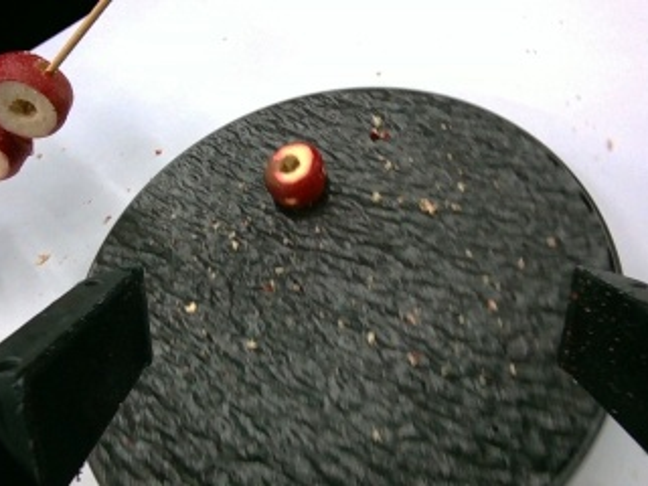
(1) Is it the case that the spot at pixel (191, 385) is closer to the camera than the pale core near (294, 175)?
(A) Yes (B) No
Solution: (A)
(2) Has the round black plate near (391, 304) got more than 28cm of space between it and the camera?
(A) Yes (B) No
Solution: (B)
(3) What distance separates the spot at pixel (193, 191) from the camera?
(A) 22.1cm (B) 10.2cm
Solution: (A)
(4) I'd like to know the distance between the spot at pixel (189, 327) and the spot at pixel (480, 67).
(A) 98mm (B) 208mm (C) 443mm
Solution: (B)
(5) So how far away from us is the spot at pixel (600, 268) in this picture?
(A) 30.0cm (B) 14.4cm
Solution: (B)
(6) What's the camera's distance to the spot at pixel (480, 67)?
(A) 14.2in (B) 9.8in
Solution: (B)
